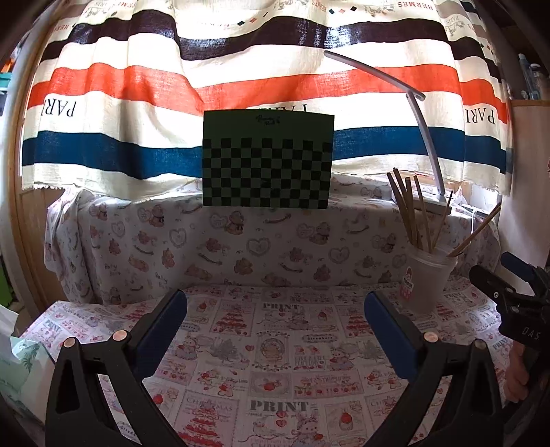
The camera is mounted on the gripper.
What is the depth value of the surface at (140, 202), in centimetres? 29.6
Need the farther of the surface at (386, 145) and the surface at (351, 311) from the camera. surface at (386, 145)
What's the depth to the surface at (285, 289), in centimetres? 33.6
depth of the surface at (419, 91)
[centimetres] 27.4
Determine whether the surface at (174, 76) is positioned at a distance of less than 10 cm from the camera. no
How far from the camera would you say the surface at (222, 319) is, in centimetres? 26.2
